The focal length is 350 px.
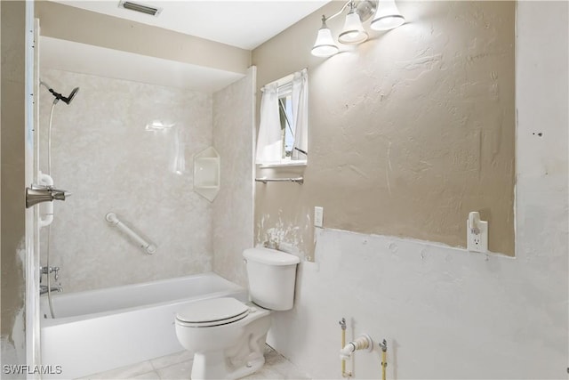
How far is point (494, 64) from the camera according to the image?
1.38m

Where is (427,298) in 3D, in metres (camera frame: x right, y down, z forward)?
(0.66, 0.50, 1.62)

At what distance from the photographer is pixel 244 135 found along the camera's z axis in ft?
9.98

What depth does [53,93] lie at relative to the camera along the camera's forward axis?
2.34m

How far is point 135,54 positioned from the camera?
2.54 metres

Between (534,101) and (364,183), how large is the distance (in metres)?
0.86

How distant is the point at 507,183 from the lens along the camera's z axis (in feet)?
4.40

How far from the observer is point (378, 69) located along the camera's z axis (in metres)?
1.86

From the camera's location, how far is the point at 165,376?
2.31m

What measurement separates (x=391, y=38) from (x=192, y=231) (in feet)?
8.46

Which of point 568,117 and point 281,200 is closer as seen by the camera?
point 568,117

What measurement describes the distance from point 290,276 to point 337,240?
1.59 feet

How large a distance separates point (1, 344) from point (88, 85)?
299cm

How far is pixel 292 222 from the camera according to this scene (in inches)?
97.9

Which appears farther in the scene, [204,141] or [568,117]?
[204,141]

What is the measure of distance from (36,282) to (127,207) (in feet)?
4.16

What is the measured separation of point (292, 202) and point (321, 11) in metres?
1.27

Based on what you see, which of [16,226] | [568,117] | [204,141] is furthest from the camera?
[204,141]

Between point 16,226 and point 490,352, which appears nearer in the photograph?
point 16,226

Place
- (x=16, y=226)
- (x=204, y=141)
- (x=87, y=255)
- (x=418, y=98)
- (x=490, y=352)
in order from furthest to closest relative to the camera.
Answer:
(x=204, y=141) → (x=87, y=255) → (x=418, y=98) → (x=490, y=352) → (x=16, y=226)

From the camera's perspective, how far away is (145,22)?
8.32ft

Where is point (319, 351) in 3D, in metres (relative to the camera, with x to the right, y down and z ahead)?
(0.22, 1.03, 2.25)

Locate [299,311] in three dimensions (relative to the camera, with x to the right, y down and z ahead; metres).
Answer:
(0.10, 0.83, 2.43)
